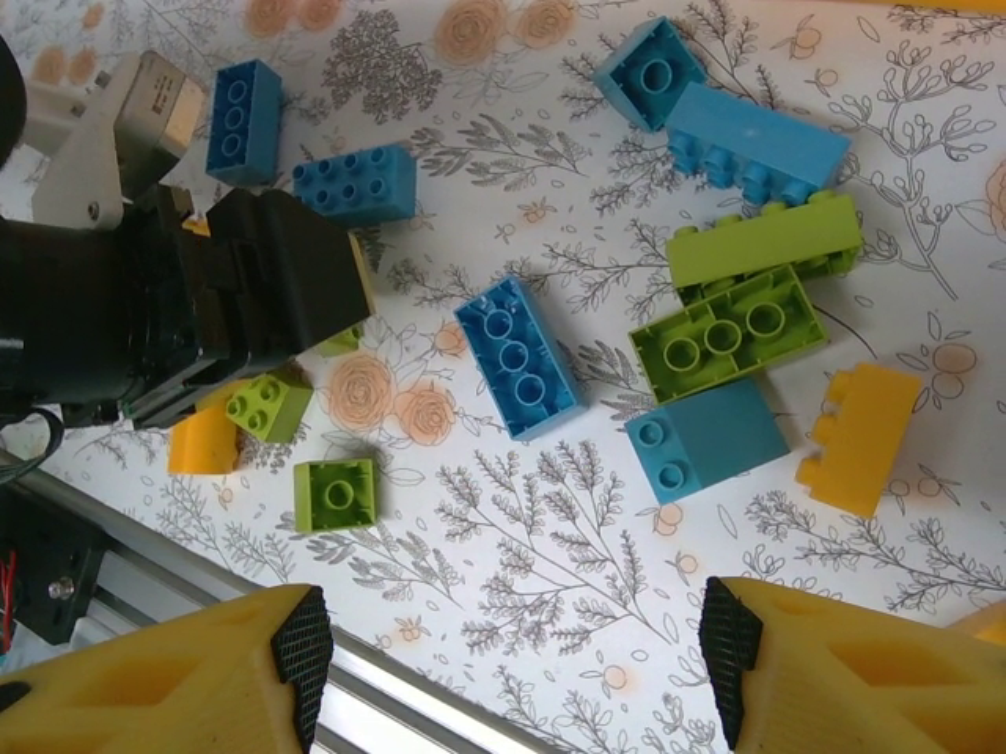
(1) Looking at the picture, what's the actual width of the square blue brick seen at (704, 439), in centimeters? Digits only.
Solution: 3.1
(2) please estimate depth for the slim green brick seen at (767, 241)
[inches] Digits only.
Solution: 8.5
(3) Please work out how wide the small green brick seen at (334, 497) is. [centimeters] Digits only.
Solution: 3.7
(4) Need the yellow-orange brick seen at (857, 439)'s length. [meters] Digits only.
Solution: 0.047
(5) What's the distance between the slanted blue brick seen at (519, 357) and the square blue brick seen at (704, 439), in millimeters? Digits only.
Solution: 86
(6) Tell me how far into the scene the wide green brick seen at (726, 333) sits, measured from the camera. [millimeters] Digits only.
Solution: 231
